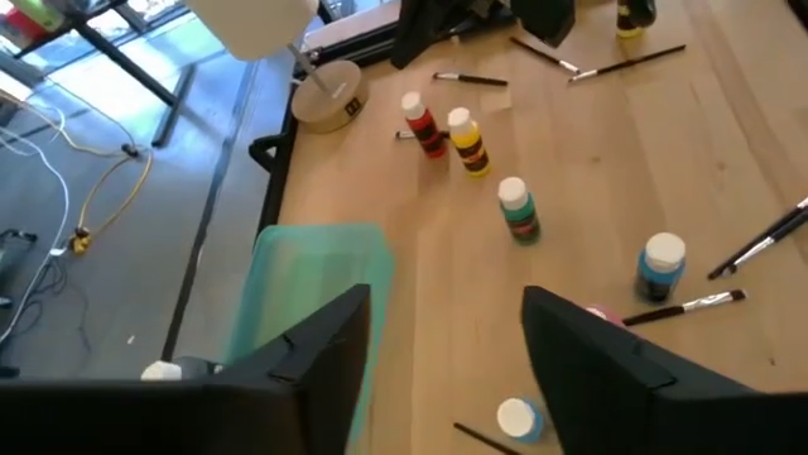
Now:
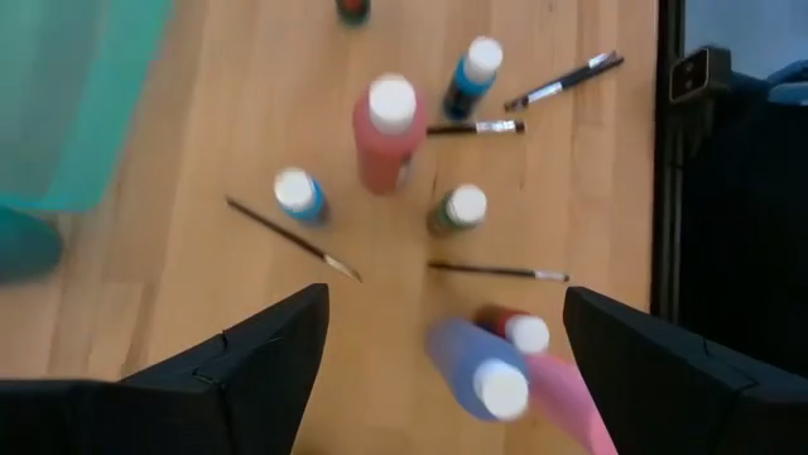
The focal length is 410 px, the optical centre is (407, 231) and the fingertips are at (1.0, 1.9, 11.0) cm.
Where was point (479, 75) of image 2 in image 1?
[665, 266]
